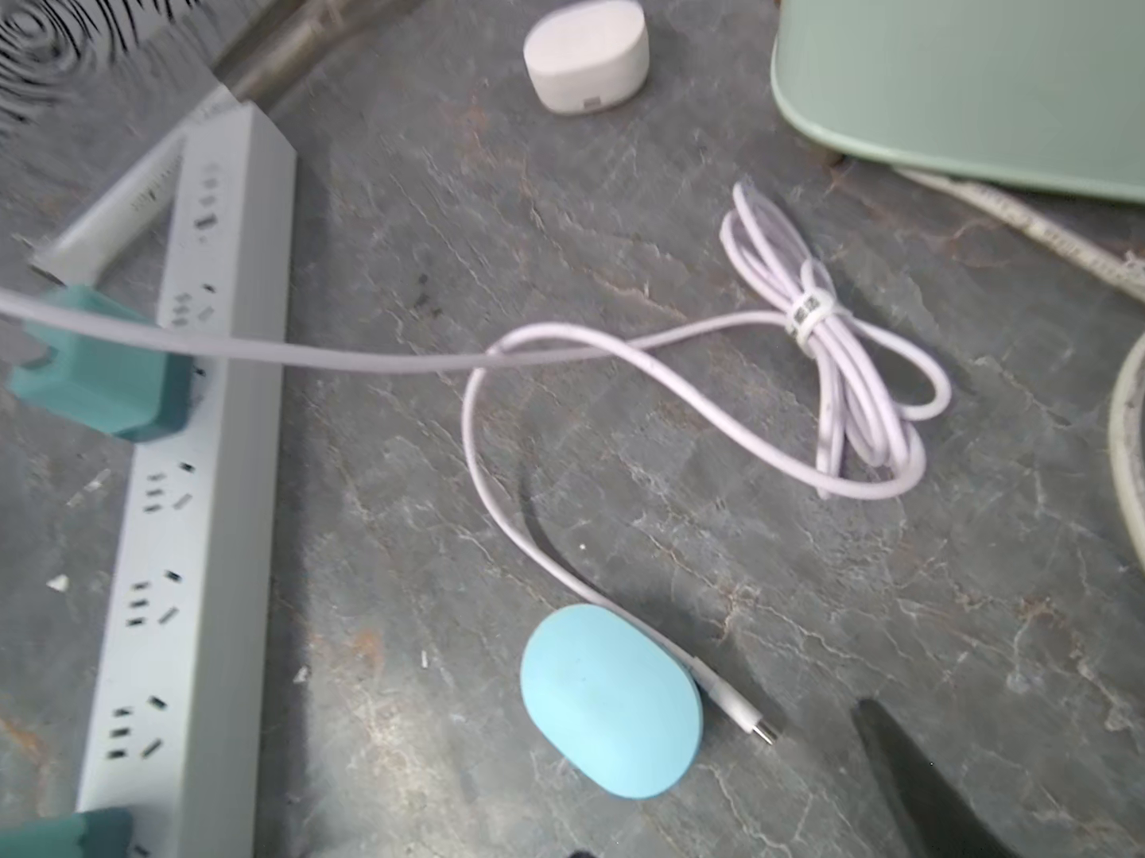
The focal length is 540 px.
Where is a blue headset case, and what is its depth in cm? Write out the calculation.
Location: (608, 701)
Endpoints: (530, 637), (691, 765)
Apparent size = √((691 − 530)² + (765 − 637)²) = 206 px
True size ≈ 5.5 cm
Depth = focal length × true size / apparent size = 540 × 5.5 / 206 = 14.4 cm
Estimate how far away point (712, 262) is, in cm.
24.1
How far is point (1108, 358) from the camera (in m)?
0.176
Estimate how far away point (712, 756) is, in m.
0.170
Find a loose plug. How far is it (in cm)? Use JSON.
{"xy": [759, 728], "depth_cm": 16.8}
